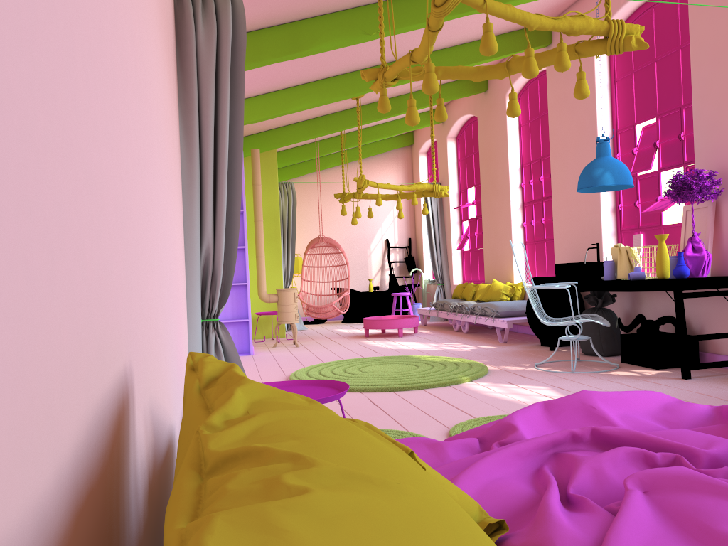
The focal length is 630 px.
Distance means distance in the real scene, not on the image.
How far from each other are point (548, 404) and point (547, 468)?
0.49 metres

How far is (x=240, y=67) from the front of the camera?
3640 millimetres

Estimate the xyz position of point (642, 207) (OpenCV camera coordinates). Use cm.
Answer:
(305, -80, 690)

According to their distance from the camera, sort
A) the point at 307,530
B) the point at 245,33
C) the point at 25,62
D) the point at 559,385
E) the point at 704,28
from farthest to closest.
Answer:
the point at 704,28, the point at 559,385, the point at 245,33, the point at 25,62, the point at 307,530

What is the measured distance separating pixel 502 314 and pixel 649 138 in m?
2.83

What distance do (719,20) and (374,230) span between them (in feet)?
30.0

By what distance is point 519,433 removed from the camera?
2.08 meters

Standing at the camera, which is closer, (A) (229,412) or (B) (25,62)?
(B) (25,62)

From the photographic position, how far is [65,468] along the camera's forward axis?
2.57 ft

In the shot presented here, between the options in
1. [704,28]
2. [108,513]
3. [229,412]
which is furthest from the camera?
[704,28]

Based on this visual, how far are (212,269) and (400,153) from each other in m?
11.1

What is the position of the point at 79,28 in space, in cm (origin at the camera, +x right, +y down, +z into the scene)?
(-45, -40, 99)

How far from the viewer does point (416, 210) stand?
46.3ft

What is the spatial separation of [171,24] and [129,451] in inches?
106

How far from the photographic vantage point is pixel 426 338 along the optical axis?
915 cm

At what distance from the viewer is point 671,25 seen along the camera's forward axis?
6.33m

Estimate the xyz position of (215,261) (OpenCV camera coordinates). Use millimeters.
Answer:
(-842, -103, 3564)

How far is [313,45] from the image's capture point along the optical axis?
5.44 m

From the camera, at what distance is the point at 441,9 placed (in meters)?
3.37

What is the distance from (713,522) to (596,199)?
6464mm

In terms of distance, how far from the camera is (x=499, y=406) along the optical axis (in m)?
4.44

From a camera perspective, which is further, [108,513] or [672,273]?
[672,273]

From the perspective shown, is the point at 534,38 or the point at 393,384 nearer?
the point at 393,384
